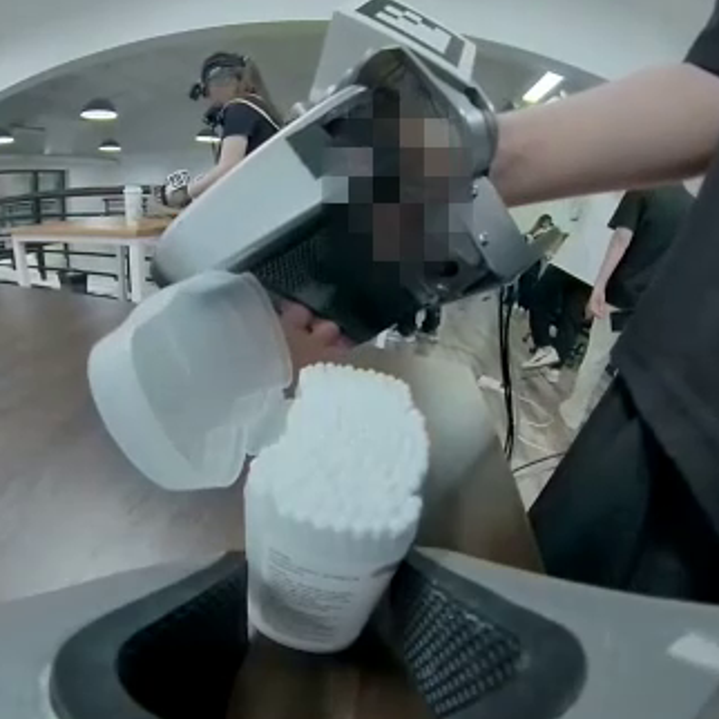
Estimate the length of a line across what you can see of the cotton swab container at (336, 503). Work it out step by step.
Real span: about 4.6 cm
Edges: (243, 490), (416, 527)
Span in pixels = sqrt((416 - 243)^2 + (527 - 490)^2) = 177 px
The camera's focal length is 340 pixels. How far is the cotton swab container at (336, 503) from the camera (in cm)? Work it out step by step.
Distance from the camera = focal length * real span / span in pixels = 340 * 4.6 / 177 = 8.8 cm
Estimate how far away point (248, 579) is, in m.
0.100
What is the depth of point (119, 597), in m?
0.068
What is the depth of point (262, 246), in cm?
10.6
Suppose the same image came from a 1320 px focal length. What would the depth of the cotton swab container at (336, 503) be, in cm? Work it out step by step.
Distance from the camera = focal length * real span / span in pixels = 1320 * 4.6 / 177 = 34.3 cm
